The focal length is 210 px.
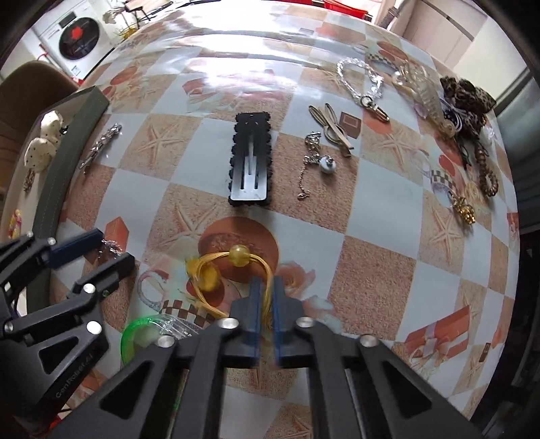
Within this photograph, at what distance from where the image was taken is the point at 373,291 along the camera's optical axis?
0.126 meters

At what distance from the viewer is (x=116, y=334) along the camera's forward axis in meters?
0.122

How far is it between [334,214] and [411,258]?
0.236 feet

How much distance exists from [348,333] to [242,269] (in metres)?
0.085

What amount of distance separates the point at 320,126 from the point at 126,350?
0.236m

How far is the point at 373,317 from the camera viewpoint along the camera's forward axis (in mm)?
122

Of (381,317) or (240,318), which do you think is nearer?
(240,318)

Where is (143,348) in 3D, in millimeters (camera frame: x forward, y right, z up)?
(120, -92, -90)

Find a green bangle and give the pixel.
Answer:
(135, 334)

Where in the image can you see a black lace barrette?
[250,160]

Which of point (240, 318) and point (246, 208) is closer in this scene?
point (240, 318)

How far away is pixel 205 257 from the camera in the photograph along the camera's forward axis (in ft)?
0.423

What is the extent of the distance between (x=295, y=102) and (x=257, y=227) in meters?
0.115

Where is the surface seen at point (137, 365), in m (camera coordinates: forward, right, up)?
(0.050, -0.044, -0.047)

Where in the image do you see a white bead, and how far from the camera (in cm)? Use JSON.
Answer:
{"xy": [327, 165], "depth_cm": 13.5}

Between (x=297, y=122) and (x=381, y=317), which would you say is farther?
(x=297, y=122)

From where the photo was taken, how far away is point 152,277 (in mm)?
131

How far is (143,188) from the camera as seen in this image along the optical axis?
14.3cm

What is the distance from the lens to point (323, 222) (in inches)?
5.32

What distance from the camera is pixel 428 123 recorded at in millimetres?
152

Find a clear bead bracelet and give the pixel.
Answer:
(361, 81)
